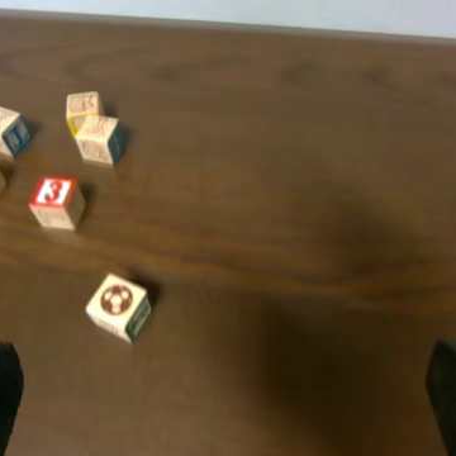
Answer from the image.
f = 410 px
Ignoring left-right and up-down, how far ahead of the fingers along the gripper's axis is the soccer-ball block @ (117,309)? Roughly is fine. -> ~15 cm
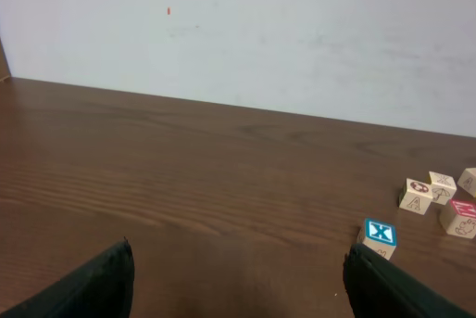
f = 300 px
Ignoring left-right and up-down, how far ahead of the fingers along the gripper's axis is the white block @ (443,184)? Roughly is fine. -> ~26 cm
